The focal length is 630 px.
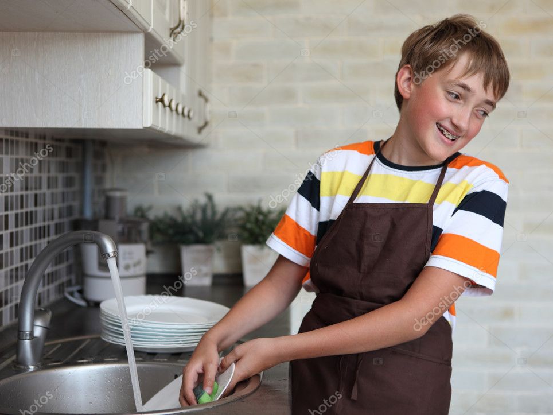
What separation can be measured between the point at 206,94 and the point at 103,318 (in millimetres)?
1023

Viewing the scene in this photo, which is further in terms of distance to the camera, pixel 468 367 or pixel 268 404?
pixel 468 367

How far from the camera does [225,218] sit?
7.66 ft

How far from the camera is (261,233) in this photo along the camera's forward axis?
2213mm

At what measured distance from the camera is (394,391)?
1.03 metres

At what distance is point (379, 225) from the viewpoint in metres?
1.10

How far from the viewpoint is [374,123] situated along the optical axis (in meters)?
2.31

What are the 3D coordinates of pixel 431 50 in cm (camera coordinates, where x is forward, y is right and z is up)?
(111, 27, 27)

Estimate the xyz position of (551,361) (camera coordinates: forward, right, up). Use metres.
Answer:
(2.32, 1.01, -0.56)

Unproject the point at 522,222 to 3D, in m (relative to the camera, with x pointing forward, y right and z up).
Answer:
(2.31, 0.89, -0.05)

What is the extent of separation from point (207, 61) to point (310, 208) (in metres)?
1.17

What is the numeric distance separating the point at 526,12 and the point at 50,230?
1769 mm

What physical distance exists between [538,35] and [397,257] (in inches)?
61.8

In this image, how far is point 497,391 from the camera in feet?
7.63

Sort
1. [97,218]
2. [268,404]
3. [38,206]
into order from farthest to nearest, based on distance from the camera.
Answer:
[97,218], [38,206], [268,404]

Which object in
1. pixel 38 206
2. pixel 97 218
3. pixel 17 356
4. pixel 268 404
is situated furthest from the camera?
pixel 97 218

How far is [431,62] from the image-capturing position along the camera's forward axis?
3.62 feet

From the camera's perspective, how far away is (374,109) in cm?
231

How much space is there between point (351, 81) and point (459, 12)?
0.45 metres

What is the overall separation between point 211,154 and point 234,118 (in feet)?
0.53

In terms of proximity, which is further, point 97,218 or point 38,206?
point 97,218

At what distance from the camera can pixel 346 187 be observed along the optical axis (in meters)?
1.18
